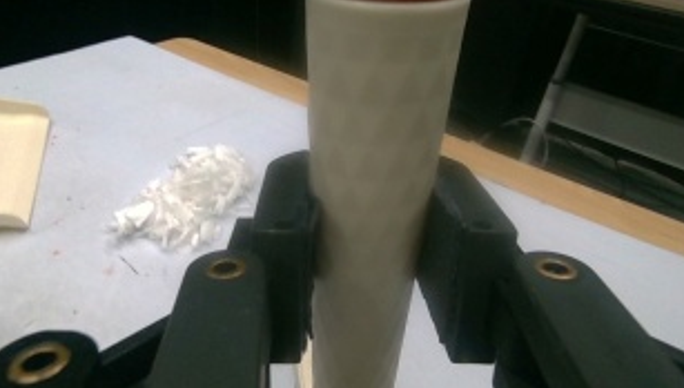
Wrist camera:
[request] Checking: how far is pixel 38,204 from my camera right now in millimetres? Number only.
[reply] 367
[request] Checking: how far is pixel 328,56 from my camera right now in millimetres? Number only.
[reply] 70
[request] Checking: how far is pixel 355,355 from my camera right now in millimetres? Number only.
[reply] 105
